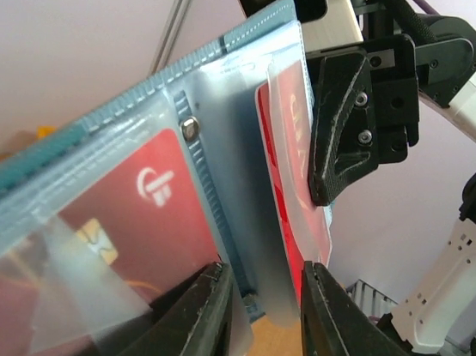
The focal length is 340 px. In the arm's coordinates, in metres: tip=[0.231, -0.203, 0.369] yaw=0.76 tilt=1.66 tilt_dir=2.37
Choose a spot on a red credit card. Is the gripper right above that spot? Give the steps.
Red credit card: at (143, 214)
Going straight down, the gripper lands at: (244, 317)
Error right in the image ≈ -0.036 m
Error up in the image ≈ -0.017 m, ignoring height (the point only appears above the landing spot because of the viewpoint)
Image right, in the arm's axes = (cos(yaw), sin(yaw)) = (cos(0.76), sin(0.76)) = (0.725, 0.689)
Image up, in the arm's axes = (-sin(yaw), cos(yaw)) = (-0.689, 0.725)
Move = error right × image right + error up × image up = -0.036 × (0.725, 0.689) + (-0.017) × (-0.689, 0.725) = (-0.014, -0.037) m
Goal = tip + move = (0.231, -0.203) + (-0.014, -0.037) = (0.217, -0.240) m
Distance to move = √((-0.014)² + (-0.037)²) = 0.040 m
Lined up (within 0.02 m)? 0.040 ≥ 0.02, so no
